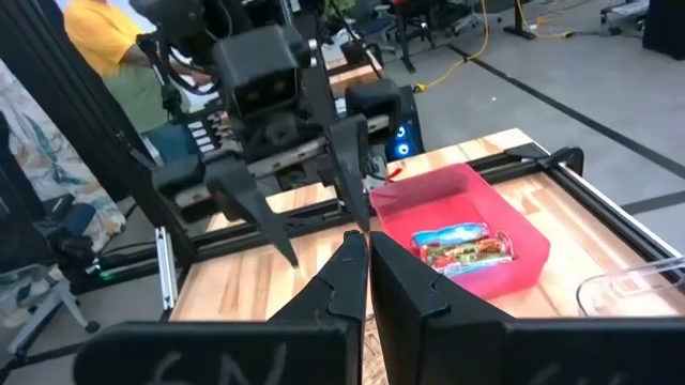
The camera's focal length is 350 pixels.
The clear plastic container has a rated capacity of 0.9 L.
Let me check the distance from the pink bin at column 512, row 231 to the spot at column 143, row 292. (in centimeters)
Answer: 222.5 cm
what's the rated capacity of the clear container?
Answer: 0.9 L
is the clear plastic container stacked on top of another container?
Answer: No, it's sitting directly on the wooden tabletop.
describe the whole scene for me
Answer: A wrist camera looks over black gripper fingers at a light wood table with a black metal frame, holding a bin of wrapped snacks and a clear plastic container. Another black robot gripper reaches in from the upper left. Behind it are a person in a yellow top, some office chairs and a grey floor with cables.
Does the pink bin at column 512, row 231 fall at a range of less than 28 cm from the camera? Write 1 for yes and 0 for no.
Answer: 0
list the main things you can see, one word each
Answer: gripper, table, bin, wrappers, container, person, chair, cable, floor
